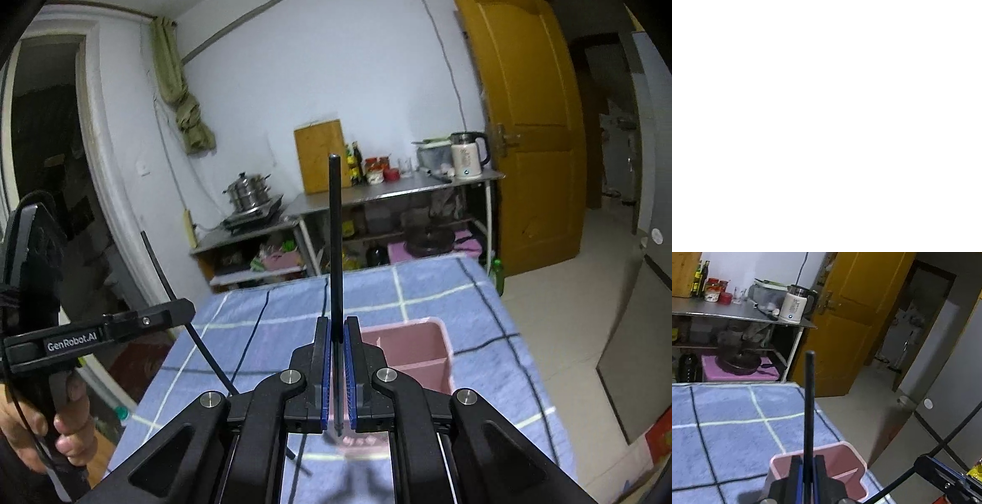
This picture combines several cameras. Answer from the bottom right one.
I need to know which of the kettle at pixel (795, 305) and point (976, 450) is farther from the camera.
The kettle at pixel (795, 305)

I need to know which of the steel counter at pixel (704, 309) and the open yellow door at pixel (862, 299) is farther from the camera.
The open yellow door

I need to know which of point (894, 272) and the pink divided utensil holder at pixel (858, 489) is farther from the camera.
Point (894, 272)

I need to know which of point (864, 487) and point (932, 349) is farther from the camera.
Point (932, 349)

I need to know which of point (766, 474) and point (905, 454) is farther from the camera.
Point (905, 454)

